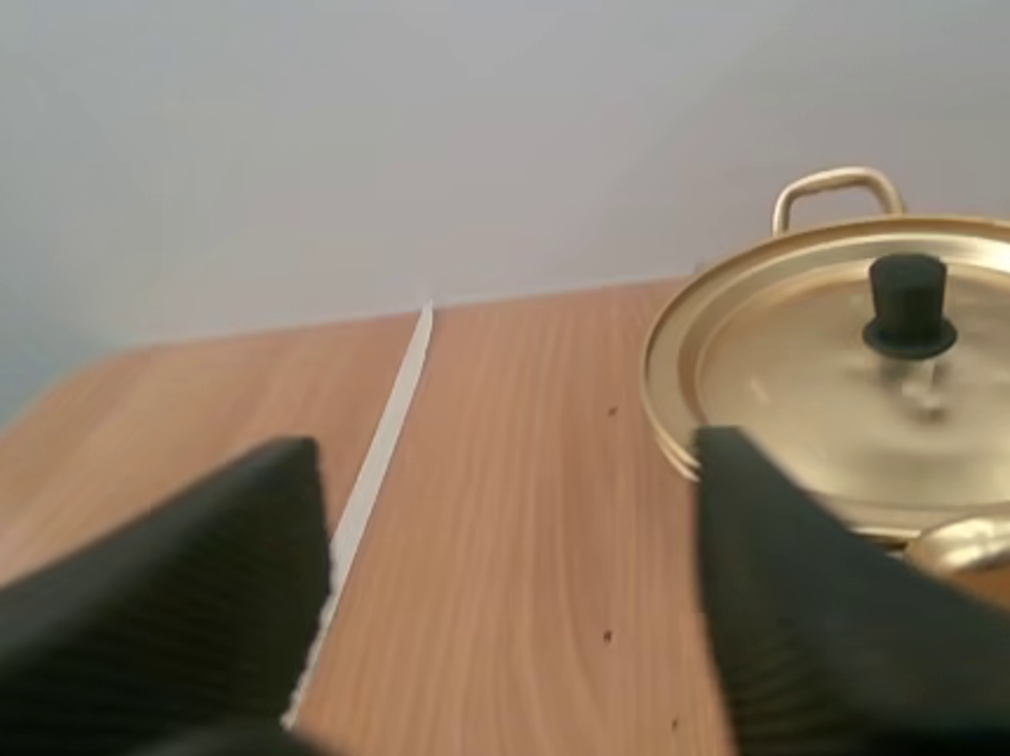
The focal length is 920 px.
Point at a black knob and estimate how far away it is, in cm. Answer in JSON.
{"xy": [912, 332], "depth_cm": 27.5}
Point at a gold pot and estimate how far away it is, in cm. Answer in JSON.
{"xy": [1001, 416], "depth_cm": 24.9}
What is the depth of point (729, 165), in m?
0.477
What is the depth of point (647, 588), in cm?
31.3
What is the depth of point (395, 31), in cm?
44.5
